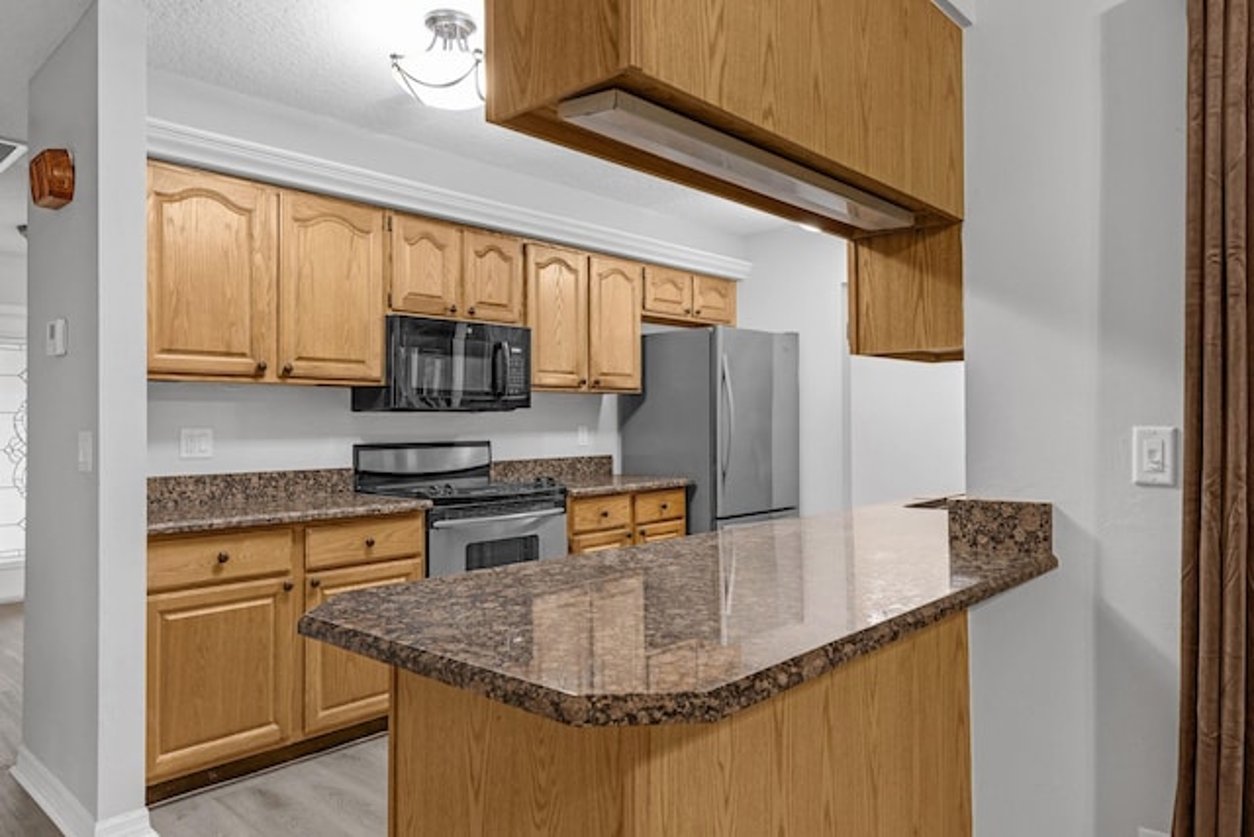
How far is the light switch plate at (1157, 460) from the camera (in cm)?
165.4
